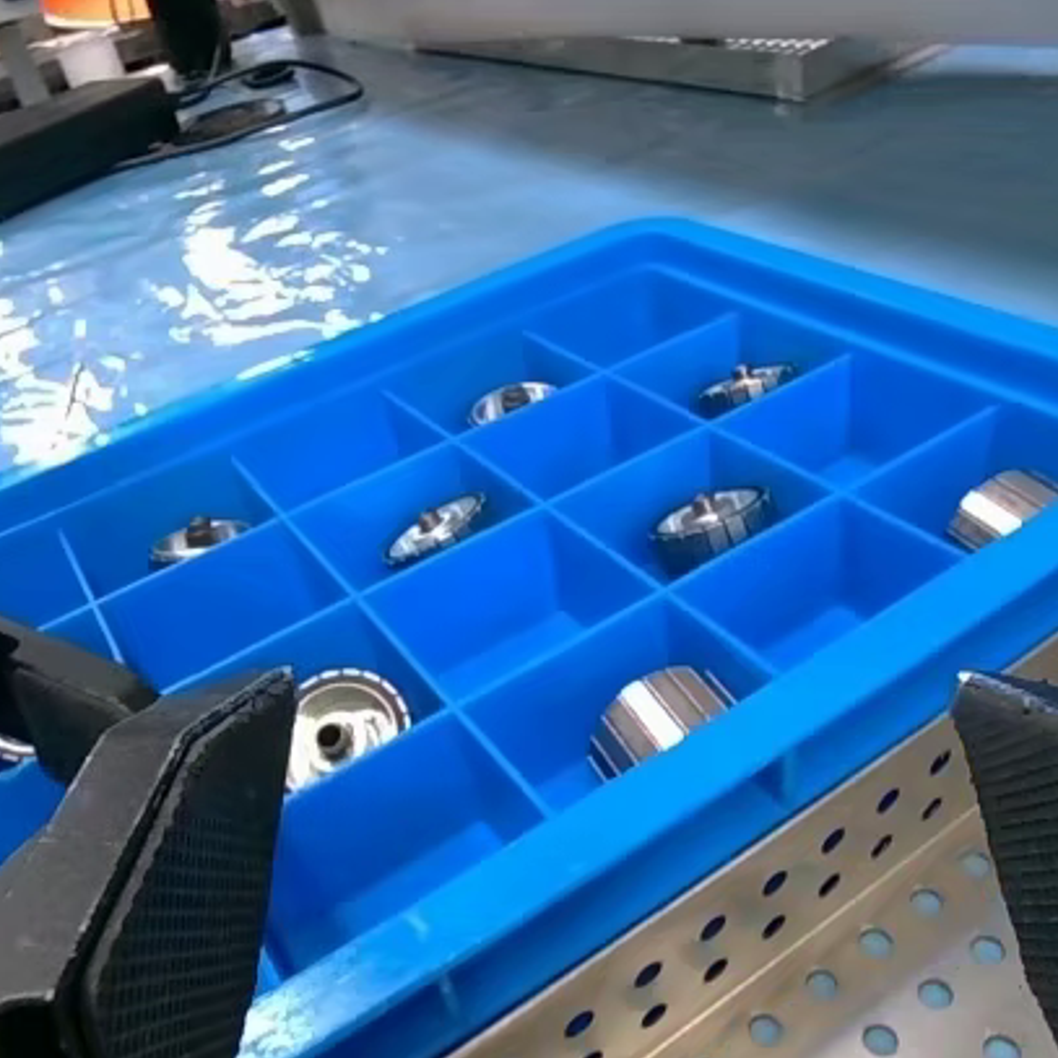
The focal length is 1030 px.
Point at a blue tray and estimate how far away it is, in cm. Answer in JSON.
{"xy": [404, 921], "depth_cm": 15.3}
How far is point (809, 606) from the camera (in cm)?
24.7
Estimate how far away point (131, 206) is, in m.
0.753
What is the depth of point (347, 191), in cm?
67.6
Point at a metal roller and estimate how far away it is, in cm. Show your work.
Pixel: (669, 703)
Edge pixels: (591, 757), (709, 673)
Apparent size = sqrt((709 - 591)**2 + (757 - 673)**2) = 145 px
Actual size ~ 3.0 cm
Depth = focal length * actual size / apparent size = 1030 * 3.0 / 145 = 21.3 cm
